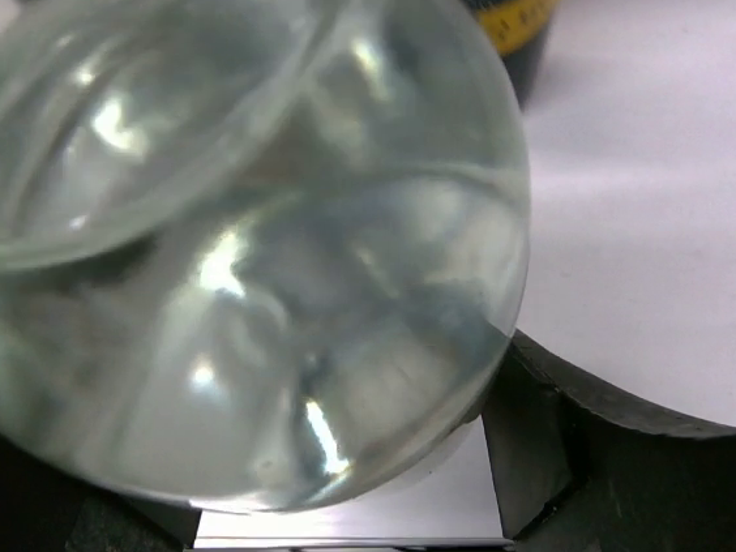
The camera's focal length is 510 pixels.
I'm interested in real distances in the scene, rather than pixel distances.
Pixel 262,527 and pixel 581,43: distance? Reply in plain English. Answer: Pixel 262,527 and pixel 581,43 are 288 mm apart.
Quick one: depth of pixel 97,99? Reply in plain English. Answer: The estimated depth of pixel 97,99 from the camera is 137 mm.
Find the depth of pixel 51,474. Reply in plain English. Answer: Pixel 51,474 is at a depth of 62 mm.
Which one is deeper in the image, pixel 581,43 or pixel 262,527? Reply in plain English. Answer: Of pixel 262,527 and pixel 581,43, the one farther from the camera is pixel 581,43.
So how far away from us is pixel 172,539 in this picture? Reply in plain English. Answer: Pixel 172,539 appears at a camera distance of 98 mm.
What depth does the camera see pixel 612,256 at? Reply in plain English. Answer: The picture puts pixel 612,256 at a depth of 239 mm.
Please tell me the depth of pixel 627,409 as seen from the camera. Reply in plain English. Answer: The camera sees pixel 627,409 at a depth of 78 mm.
